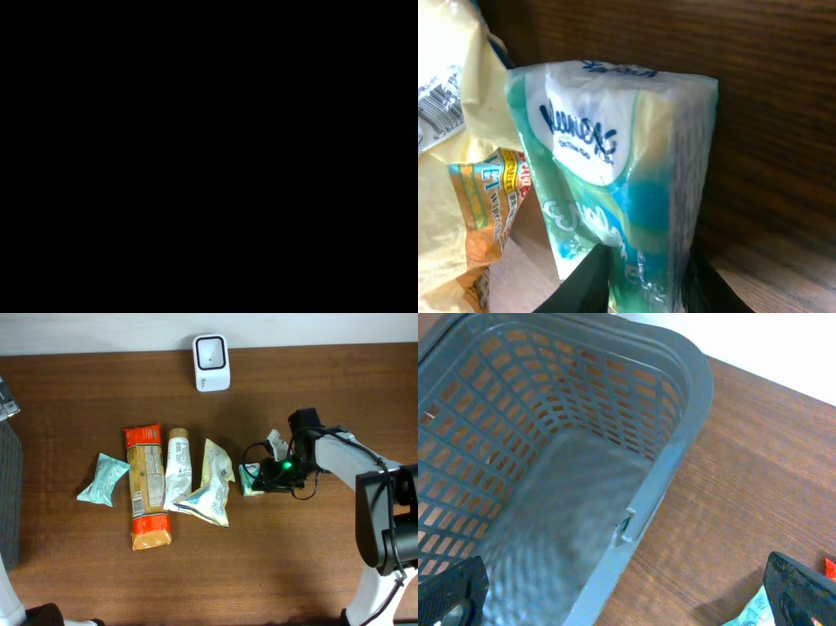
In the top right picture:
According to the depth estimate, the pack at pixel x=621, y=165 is 6 cm from the camera.
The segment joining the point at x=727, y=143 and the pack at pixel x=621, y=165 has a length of 3 cm.
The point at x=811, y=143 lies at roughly 6 cm from the camera.
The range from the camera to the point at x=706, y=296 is 6 cm.
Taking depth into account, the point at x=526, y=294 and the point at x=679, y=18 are 21 cm apart.
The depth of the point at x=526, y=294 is 21 cm.
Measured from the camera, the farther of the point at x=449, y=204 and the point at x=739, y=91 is the point at x=449, y=204.
